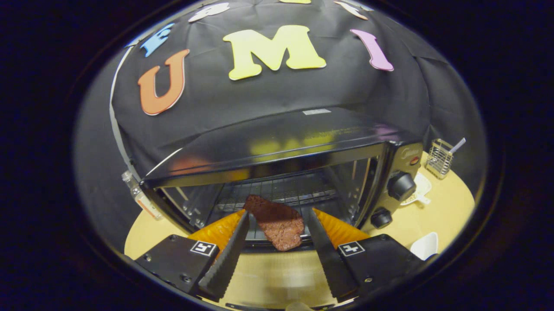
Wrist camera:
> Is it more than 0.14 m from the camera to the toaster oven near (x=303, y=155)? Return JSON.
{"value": false}
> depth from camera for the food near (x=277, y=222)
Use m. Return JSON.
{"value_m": 0.171}
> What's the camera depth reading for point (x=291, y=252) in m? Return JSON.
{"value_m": 0.175}
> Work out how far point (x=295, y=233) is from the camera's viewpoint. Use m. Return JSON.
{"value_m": 0.152}
